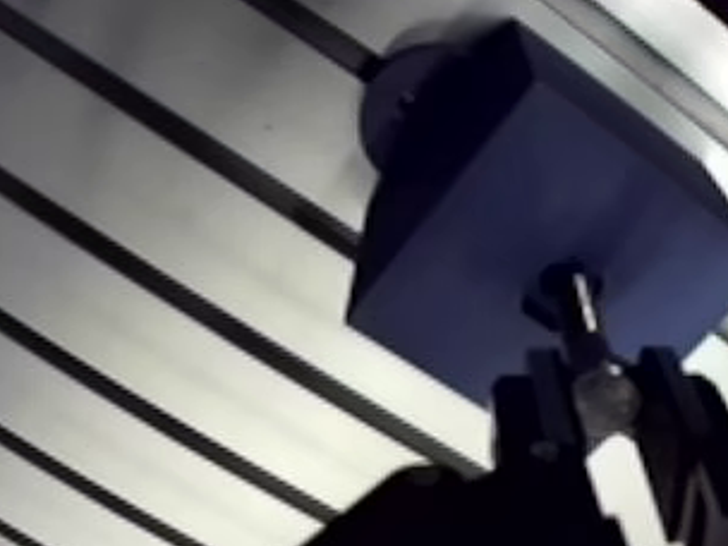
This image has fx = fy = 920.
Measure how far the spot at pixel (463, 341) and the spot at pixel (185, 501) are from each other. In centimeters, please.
Close to 17.2 centimeters.
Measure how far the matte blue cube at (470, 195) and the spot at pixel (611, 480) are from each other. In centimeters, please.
Close to 16.8 centimeters.
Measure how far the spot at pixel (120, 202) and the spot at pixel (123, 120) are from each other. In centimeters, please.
Close to 2.7 centimeters.
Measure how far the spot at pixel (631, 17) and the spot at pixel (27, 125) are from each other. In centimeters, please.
Close to 18.8 centimeters.
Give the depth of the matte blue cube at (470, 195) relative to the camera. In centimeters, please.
20.2 centimeters from the camera.
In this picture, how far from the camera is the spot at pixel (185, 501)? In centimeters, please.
34.5 centimeters or so.
